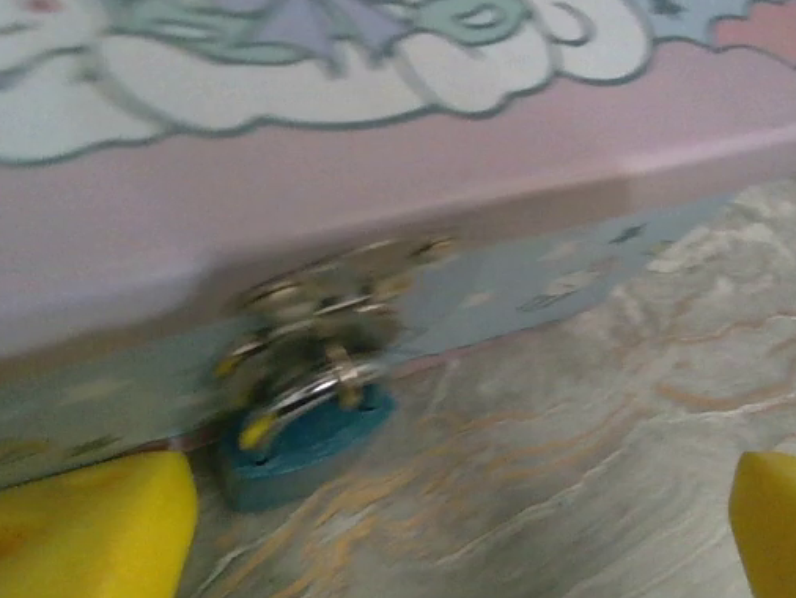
The side of the gripper that the pale blue cartoon-printed tin box seen at (688,74) is on is the right.
The fingertips would come level with the pale blue cartoon-printed tin box seen at (688,74) after a forward move of 0.7 cm.
For pointing at the pale blue cartoon-printed tin box seen at (688,74), the required shift in the wrist image is up.
